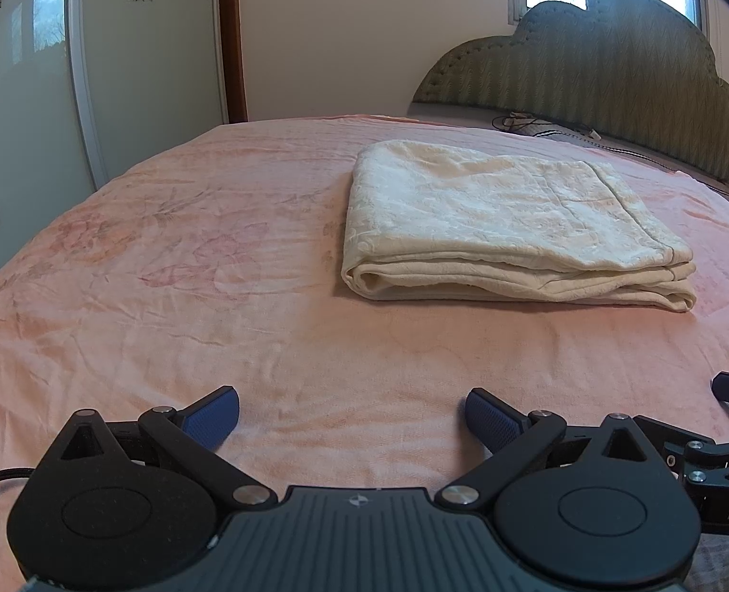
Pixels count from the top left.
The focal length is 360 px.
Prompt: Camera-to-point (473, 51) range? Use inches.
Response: roughly 39.9 in

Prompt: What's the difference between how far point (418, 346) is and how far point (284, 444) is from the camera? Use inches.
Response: roughly 1.7 in

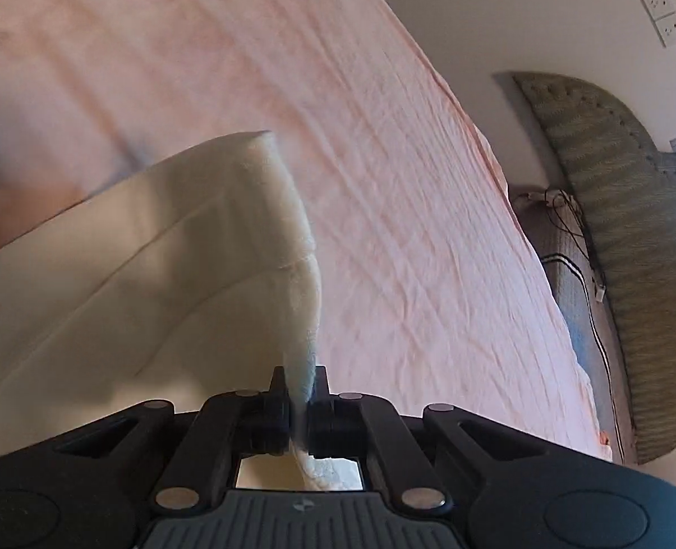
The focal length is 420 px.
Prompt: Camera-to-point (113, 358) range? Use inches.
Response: roughly 4.8 in

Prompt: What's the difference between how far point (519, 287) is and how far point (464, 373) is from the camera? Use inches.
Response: roughly 4.8 in

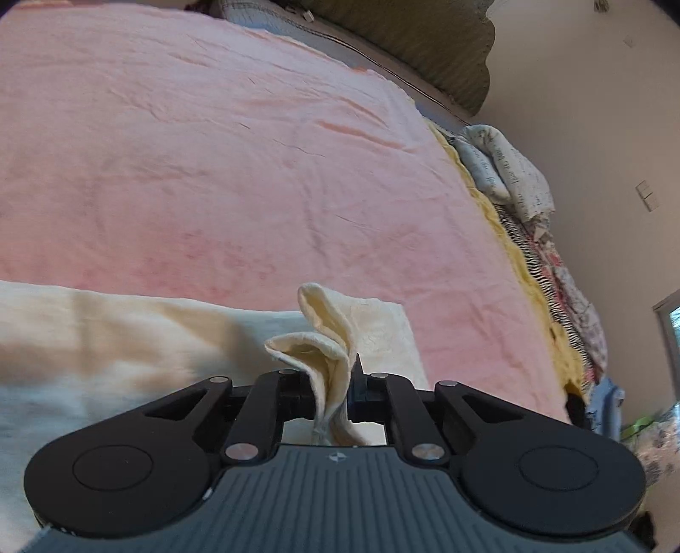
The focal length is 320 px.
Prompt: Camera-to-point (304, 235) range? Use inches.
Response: roughly 8.6 in

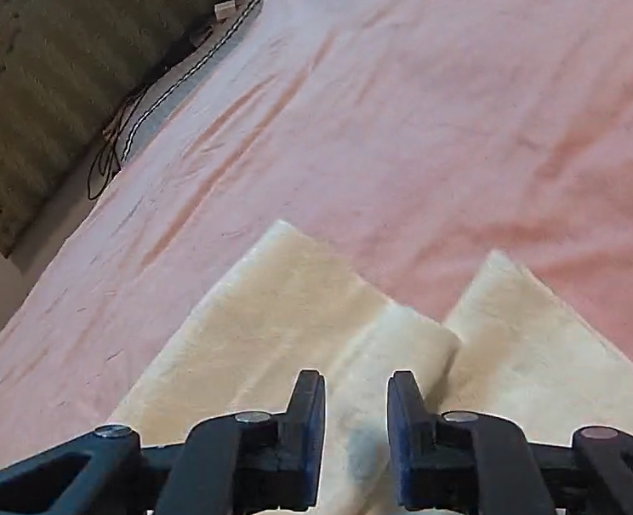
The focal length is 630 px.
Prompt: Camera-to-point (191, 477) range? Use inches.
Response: roughly 3.1 in

